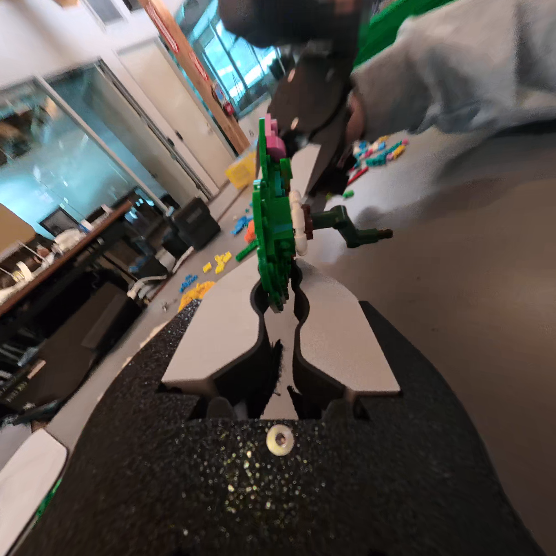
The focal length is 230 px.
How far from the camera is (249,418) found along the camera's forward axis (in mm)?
171

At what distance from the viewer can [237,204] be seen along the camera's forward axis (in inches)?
23.77

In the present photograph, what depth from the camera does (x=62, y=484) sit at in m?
0.046

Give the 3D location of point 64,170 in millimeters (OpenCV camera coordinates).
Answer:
(-2839, -1426, 3101)

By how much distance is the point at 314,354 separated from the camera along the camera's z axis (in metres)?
0.072

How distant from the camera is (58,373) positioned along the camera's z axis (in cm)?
43.2

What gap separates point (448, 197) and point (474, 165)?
0.154ft

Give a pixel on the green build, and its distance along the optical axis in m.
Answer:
[275,240], 0.095 m

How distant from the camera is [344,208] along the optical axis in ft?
0.339

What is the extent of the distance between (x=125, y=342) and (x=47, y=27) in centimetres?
490.3

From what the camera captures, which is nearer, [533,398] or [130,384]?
[130,384]

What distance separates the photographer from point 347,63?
0.589 ft

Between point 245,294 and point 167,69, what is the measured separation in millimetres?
5787

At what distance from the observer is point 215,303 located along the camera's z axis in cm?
9.1

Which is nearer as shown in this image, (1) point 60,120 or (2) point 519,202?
(2) point 519,202

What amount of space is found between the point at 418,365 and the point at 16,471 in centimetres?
48.8

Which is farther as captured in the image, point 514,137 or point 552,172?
point 514,137

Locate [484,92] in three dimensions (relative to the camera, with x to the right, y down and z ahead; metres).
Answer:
(0.169, -0.152, 0.191)
